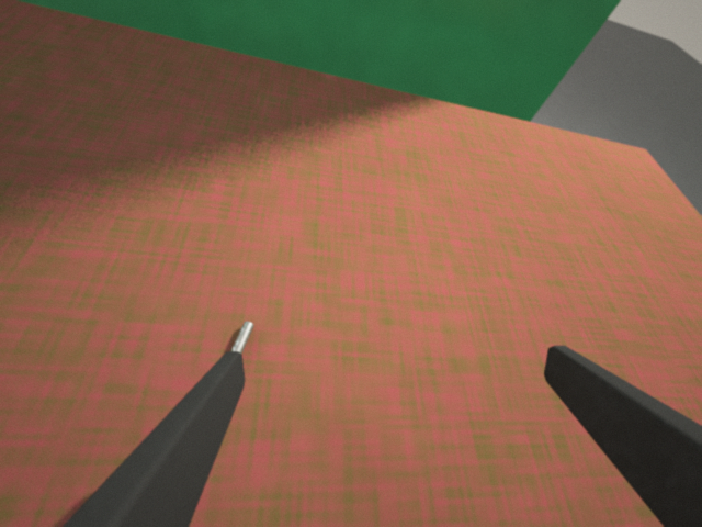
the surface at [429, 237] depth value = 21.8 cm
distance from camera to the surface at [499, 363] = 17.7 cm
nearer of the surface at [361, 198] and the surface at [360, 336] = the surface at [360, 336]
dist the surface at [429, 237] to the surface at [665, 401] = 16.4 cm
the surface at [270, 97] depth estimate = 26.3 cm
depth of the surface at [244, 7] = 44.4 cm
